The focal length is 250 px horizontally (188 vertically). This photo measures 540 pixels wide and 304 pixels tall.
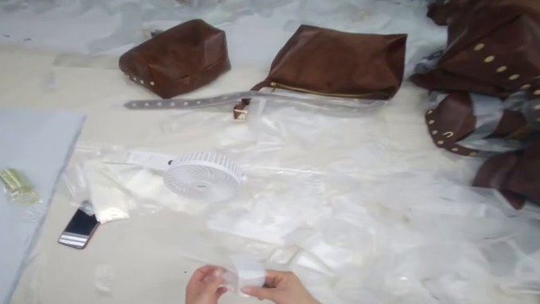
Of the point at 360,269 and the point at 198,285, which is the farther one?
the point at 360,269

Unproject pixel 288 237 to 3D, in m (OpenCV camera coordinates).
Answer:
(0.049, 0.264, 0.571)

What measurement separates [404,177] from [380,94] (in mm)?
303

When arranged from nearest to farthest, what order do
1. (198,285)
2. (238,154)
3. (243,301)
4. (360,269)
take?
(198,285) → (243,301) → (360,269) → (238,154)

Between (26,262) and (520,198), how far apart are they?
1147 millimetres

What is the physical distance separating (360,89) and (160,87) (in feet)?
1.777

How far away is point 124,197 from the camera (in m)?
0.580

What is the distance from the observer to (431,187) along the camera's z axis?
69.1 cm

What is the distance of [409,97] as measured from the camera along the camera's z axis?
0.872 meters

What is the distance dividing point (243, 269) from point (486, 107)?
75.7 centimetres

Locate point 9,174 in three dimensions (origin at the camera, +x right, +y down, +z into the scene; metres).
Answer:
(-0.659, 0.055, 0.529)

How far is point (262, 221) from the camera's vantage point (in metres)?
0.592

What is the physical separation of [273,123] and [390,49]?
14.01 inches

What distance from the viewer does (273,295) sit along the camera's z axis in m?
0.351

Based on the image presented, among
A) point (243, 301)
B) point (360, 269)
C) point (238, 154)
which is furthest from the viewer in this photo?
point (238, 154)

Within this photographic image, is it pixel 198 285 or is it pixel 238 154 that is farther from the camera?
pixel 238 154

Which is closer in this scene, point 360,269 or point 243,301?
point 243,301

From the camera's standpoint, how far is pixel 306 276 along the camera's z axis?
50.9cm

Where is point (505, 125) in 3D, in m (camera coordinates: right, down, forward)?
(0.545, -0.062, 0.783)

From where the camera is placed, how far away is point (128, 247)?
0.502 m

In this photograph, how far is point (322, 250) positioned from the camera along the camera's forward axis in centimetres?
55.0

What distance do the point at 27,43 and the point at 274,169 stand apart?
1.024 meters

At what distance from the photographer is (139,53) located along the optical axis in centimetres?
76.8
